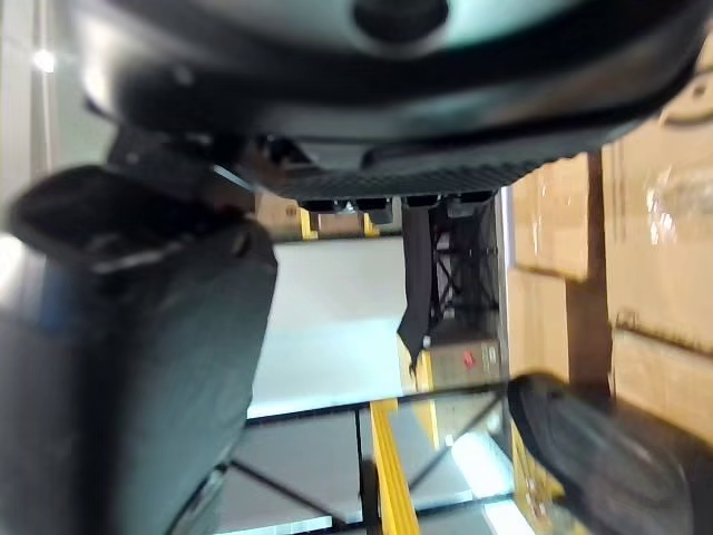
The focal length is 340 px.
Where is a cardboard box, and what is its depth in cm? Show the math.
Position in the image: (662, 378)
Opposite edges: (655, 415), (676, 346)
Apparent span = √((676 − 655)² + (415 − 346)²) = 72 px
Physical span ≈ 7.0 cm
Depth = focal length × physical span ÷ apparent span = 340 × 7.0 ÷ 72 = 33.1 cm
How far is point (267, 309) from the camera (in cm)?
7.6
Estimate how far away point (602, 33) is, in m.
0.04
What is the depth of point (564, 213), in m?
0.42
